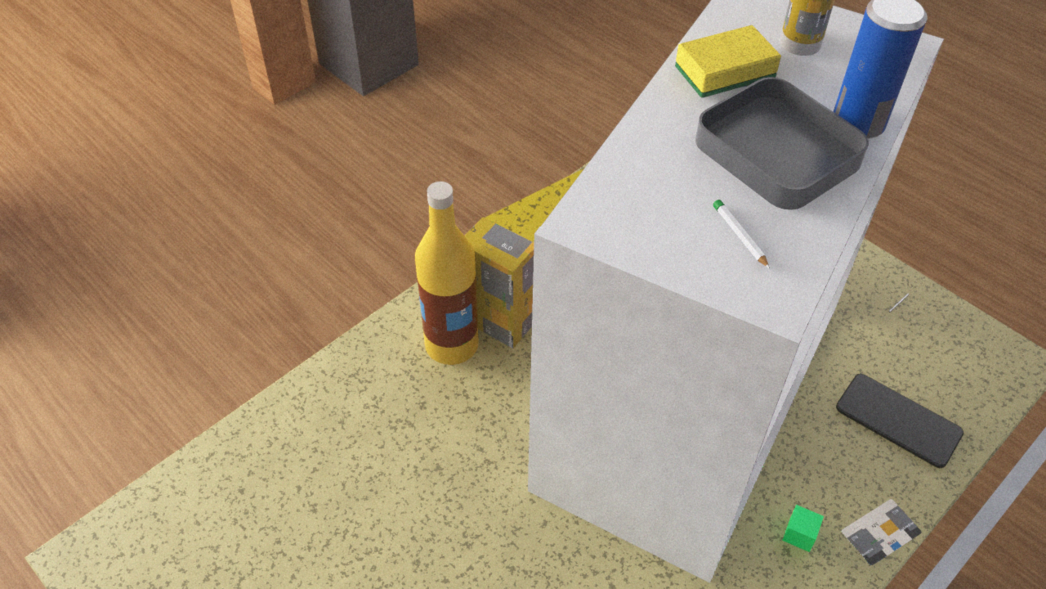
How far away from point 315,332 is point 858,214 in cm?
155.1

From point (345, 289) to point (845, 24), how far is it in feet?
4.853

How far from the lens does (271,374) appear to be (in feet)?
7.124

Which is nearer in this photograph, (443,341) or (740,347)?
(740,347)

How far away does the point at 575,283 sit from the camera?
912 mm

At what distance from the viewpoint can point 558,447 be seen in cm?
114.1

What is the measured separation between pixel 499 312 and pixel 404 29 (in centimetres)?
159.3

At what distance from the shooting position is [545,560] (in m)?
1.201

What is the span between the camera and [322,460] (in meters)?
1.286

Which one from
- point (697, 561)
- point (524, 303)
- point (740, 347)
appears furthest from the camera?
point (524, 303)

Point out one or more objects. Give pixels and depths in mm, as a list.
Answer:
- tray (780, 142): 969 mm
- can (879, 63): 905 mm

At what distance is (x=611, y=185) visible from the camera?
36.76 inches

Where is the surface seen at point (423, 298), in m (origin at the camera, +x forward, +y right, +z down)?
(1.293, -0.129, 0.005)

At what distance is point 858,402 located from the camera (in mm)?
1340

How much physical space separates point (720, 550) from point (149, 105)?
2201 millimetres

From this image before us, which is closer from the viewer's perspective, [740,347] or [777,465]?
[740,347]

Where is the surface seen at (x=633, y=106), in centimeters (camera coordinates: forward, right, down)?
(100.6, 11.2, -19.0)

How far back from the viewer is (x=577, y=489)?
3.903 feet
